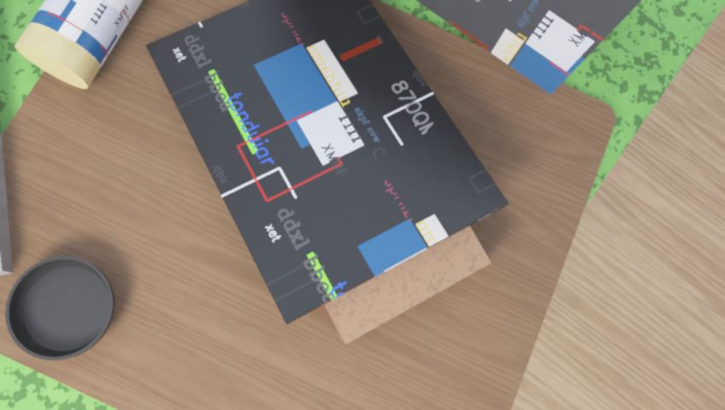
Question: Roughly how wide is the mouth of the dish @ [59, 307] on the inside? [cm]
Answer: 5.4 centimetres.

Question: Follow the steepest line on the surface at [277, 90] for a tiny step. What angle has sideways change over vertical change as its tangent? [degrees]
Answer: 81°.

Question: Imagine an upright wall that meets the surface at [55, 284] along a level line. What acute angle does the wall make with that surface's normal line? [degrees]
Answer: 0°.

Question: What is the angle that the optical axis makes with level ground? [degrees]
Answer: 76°.

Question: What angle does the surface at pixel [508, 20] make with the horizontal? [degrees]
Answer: 90°.

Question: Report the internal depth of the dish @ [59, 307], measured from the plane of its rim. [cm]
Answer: 1.0 centimetres.

